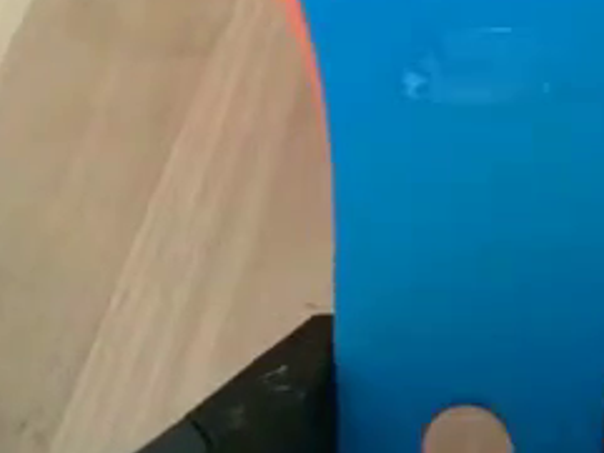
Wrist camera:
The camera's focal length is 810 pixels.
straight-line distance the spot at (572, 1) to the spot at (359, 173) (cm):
3.1
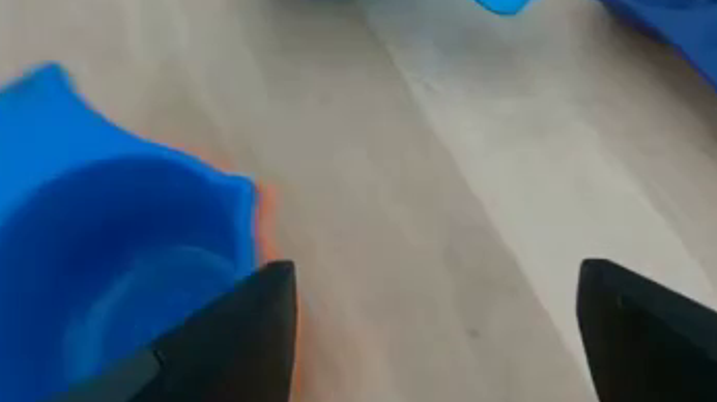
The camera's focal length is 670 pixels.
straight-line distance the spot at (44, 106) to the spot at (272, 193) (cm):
7.4
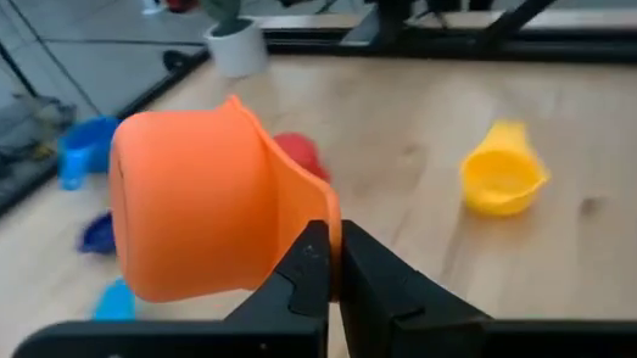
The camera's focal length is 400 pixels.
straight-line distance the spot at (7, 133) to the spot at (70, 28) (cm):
246.1
